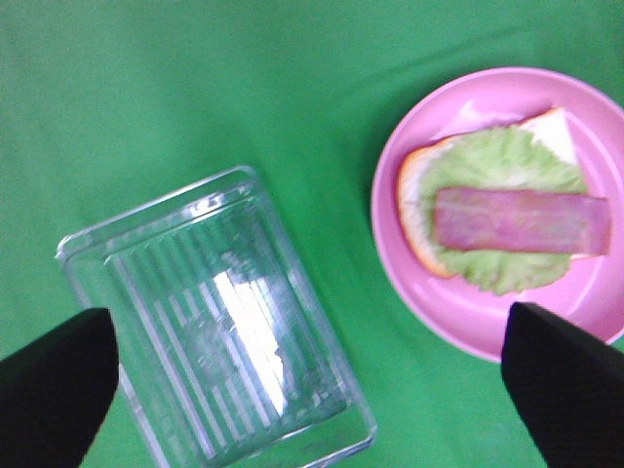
How broad is the sandwich located at [490, 199]? (in millimetres) Leave out the unit.
Answer:
130
If you stretched a string from the bread slice located at [549, 127] straight to the sandwich located at [490, 199], how long would it be? (in millimetres) Leave out the unit.
Answer:
66
What's the camera depth reading for the bread slice located at [549, 127]? (in millimetres) Leave out the unit.
Answer:
334
